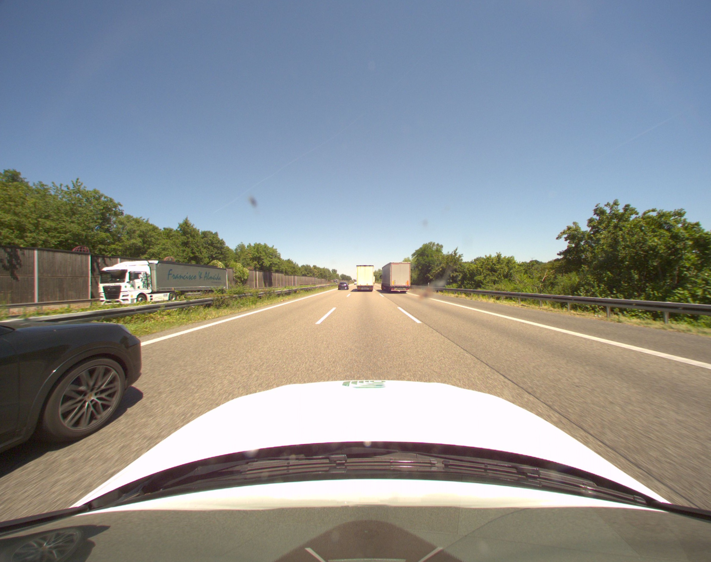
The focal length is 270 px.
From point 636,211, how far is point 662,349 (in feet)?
59.5

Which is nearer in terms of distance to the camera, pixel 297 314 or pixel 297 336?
pixel 297 336

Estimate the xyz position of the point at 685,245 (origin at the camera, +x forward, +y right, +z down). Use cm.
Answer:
(1083, 1322, -136)

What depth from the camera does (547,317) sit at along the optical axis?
10580mm

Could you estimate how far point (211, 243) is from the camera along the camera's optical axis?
5401 centimetres

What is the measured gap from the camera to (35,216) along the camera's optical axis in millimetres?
26192

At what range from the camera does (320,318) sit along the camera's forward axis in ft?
36.1

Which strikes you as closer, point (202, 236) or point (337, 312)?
point (337, 312)

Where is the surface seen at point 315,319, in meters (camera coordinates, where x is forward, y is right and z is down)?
(10.70, -1.79, 1.61)

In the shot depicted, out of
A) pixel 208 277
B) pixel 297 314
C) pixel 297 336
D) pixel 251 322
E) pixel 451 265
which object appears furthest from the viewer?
pixel 451 265

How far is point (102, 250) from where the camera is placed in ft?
108

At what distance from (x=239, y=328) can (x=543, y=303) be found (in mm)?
18298

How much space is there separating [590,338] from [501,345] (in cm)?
263

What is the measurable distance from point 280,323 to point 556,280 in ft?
61.5

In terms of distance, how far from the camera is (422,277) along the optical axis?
5138cm

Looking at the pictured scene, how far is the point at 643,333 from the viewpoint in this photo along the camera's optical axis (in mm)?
7278

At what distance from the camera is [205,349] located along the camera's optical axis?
6278 millimetres

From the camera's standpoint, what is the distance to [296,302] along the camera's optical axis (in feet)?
64.7

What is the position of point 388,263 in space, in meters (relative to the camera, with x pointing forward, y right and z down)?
(36.08, 3.81, -2.18)

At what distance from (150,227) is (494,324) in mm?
49610

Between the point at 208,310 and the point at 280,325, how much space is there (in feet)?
19.0

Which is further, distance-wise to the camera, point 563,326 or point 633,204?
point 633,204

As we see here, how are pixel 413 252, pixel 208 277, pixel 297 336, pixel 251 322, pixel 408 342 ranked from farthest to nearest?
1. pixel 413 252
2. pixel 208 277
3. pixel 251 322
4. pixel 297 336
5. pixel 408 342
